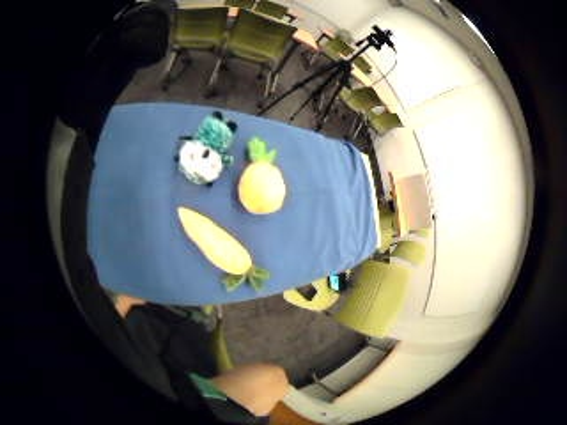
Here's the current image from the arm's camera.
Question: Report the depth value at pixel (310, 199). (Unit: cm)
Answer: 38.2 centimetres

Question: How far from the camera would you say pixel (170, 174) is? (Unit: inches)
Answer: 8.1 inches

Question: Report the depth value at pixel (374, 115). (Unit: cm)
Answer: 176.5 centimetres

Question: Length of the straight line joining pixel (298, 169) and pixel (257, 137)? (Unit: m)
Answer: 0.143 metres

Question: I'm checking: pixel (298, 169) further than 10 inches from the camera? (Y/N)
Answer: Y

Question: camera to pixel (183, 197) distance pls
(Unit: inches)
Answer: 8.5 inches

